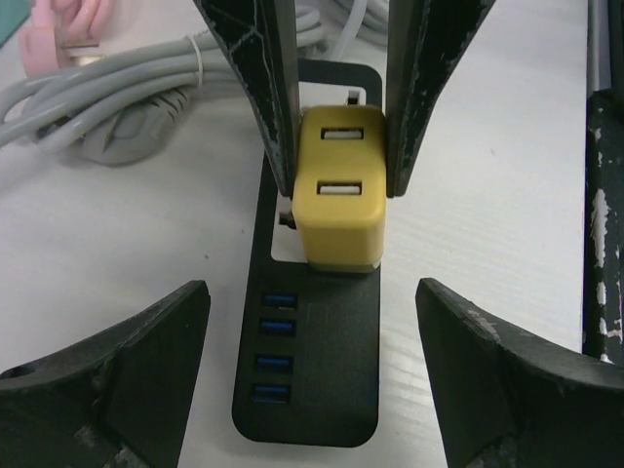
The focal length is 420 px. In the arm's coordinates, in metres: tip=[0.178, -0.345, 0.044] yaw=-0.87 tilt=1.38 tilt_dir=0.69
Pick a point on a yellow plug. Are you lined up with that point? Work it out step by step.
Yellow plug: pixel (338, 199)
Going straight down, the gripper lands at: (312, 288)
Gap right in the picture ≈ 0.006 m
Gap up in the picture ≈ 0.008 m
Picture right, in the arm's axes = (cos(yaw), sin(yaw)) = (cos(-0.87), sin(-0.87)) = (0.645, -0.764)
Picture up, in the arm's axes = (-sin(yaw), cos(yaw)) = (0.764, 0.645)
Move = gap right × picture right + gap up × picture up = 0.006 × (0.645, -0.764) + 0.008 × (0.764, 0.645) = (0.010, 0.001) m
New position = tip + move = (0.178, -0.345) + (0.010, 0.001) = (0.188, -0.344) m
Length of the move = √(0.010² + 0.001²) = 0.010 m
Lined up (within 0.02 m)? 0.010 < 0.02, so yes
